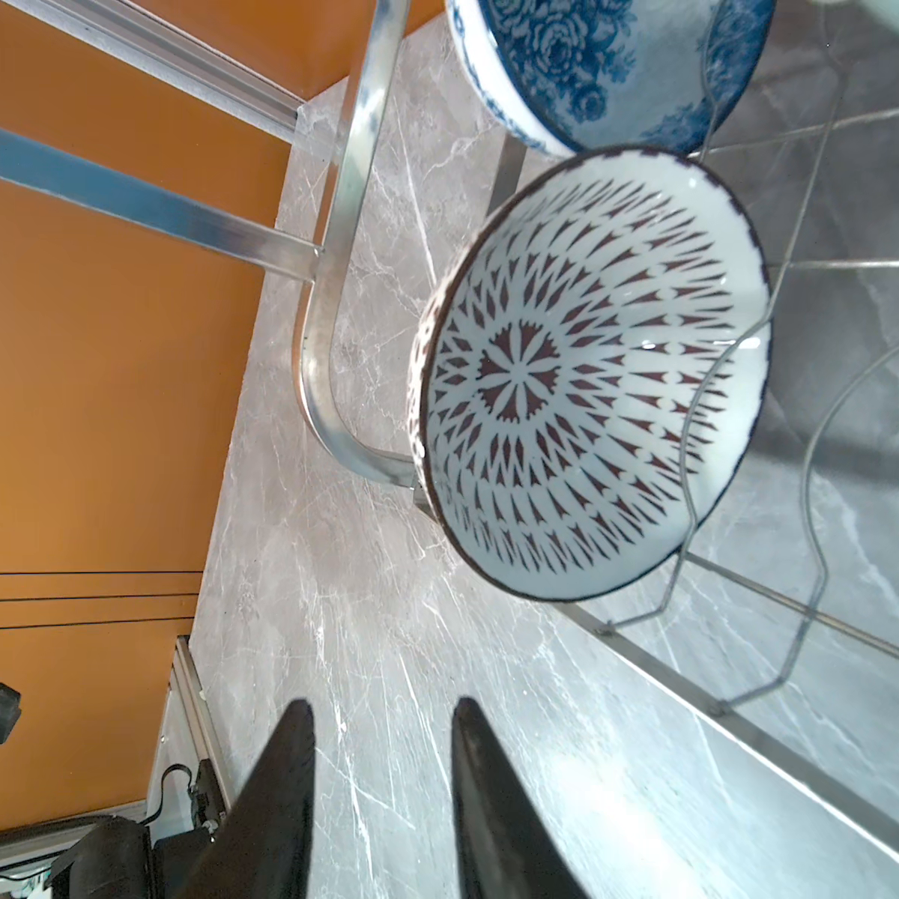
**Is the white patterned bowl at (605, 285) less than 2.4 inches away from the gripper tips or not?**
Nope

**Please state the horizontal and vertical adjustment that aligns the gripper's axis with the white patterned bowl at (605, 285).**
Right 71 millimetres; up 56 millimetres

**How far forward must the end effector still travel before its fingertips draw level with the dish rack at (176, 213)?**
Around 103 millimetres

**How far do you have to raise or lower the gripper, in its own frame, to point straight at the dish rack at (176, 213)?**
Up 76 millimetres

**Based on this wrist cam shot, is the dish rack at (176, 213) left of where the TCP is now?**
Yep

